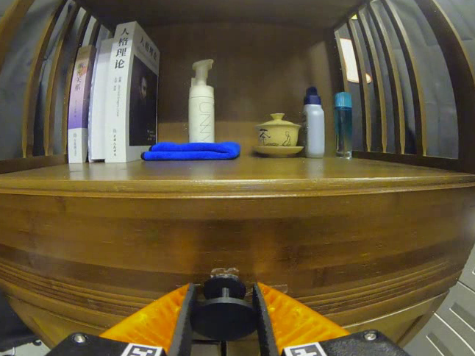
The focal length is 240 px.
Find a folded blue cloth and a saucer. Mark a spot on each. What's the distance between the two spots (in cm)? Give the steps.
Folded blue cloth: pixel (191, 150), depth ≈ 34.2 cm
Saucer: pixel (279, 152), depth ≈ 37.4 cm
Gap in the image plane ≈ 13.5 cm
Depth gap = 37.4 − 34.2 = 3.2 cm
Distance = √(gap in the image plane² + depth gap²) = √(13.5² + 3.2²) = 13.9 cm
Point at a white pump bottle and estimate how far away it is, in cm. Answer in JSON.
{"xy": [200, 103], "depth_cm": 37.0}
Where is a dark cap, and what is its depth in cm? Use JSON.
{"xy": [312, 95], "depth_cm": 36.5}
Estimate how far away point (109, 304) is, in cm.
15.2
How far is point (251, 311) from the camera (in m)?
0.111
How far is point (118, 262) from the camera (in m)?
0.148
